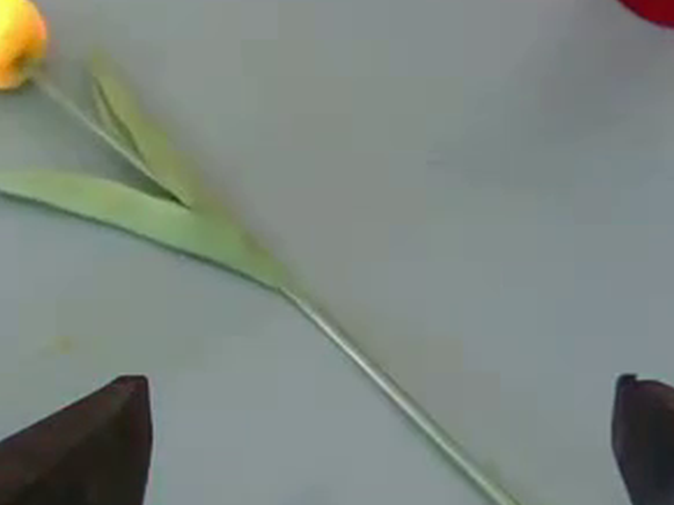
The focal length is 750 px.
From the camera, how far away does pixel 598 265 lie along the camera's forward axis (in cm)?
28.5

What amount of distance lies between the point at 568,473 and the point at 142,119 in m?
0.191

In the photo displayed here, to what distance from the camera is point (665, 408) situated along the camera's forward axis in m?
0.094

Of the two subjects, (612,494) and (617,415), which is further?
(612,494)

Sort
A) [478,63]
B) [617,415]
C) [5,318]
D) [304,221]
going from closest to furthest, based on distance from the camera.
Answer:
[617,415] < [5,318] < [304,221] < [478,63]

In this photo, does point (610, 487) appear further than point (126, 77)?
No

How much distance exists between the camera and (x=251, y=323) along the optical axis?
252mm

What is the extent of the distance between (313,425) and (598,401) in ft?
0.331

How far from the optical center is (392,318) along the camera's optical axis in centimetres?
26.1

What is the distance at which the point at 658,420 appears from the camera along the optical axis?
9.6 cm

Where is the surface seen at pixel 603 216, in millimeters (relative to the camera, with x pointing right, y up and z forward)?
(103, 14, 294)

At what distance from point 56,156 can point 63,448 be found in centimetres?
20.5

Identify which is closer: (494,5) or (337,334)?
(337,334)

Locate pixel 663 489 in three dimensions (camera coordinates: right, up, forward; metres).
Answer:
(0.041, -0.030, 0.094)

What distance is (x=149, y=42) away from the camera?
0.952 ft

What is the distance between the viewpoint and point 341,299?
261 mm

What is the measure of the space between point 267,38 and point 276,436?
0.158 meters

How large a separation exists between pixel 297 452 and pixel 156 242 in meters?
0.086

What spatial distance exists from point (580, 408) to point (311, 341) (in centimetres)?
9.6

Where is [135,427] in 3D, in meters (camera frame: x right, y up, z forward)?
(-0.026, -0.023, 0.096)

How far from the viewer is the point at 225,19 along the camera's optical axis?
0.989ft

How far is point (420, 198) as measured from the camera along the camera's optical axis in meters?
0.283

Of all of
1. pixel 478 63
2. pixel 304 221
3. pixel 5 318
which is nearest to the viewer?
pixel 5 318
